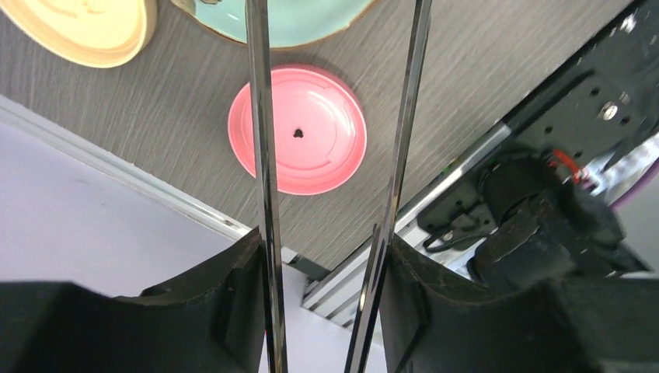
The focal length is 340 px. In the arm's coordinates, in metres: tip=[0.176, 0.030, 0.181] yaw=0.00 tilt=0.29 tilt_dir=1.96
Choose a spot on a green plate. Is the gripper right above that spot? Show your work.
Green plate: pixel (305, 19)
Going straight down, the gripper lands at: (348, 100)
Error right in the image ≈ -0.032 m
Error up in the image ≈ 0.063 m
Image right, in the arm's axes = (cos(yaw), sin(yaw)) = (cos(0.00), sin(0.00)) = (1.000, 0.000)
Image up, in the arm's axes = (-sin(yaw), cos(yaw)) = (0.000, 1.000)
Move = error right × image right + error up × image up = -0.032 × (1.000, 0.000) + 0.063 × (0.000, 1.000) = (-0.032, 0.063) m
Goal = tip + move = (0.176, 0.030) + (-0.032, 0.063) = (0.144, 0.093) m
Length of the move = √((-0.032)² + 0.063²) = 0.071 m
Lined up (within 0.02 m)? 0.071 ≥ 0.02, so no
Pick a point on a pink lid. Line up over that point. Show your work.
Pink lid: pixel (319, 116)
Going straight down, the gripper lands at: (348, 100)
Error right in the image ≈ -0.025 m
Error up in the image ≈ -0.017 m
Image right, in the arm's axes = (cos(yaw), sin(yaw)) = (cos(0.00), sin(0.00)) = (1.000, 0.000)
Image up, in the arm's axes = (-sin(yaw), cos(yaw)) = (0.000, 1.000)
Move = error right × image right + error up × image up = -0.025 × (1.000, 0.000) + (-0.017) × (0.000, 1.000) = (-0.025, -0.017) m
Goal = tip + move = (0.176, 0.030) + (-0.025, -0.017) = (0.151, 0.013) m
Length of the move = √((-0.025)² + (-0.017)²) = 0.030 m
Lined up before moving (within 0.02 m)? 0.030 ≥ 0.02, so no
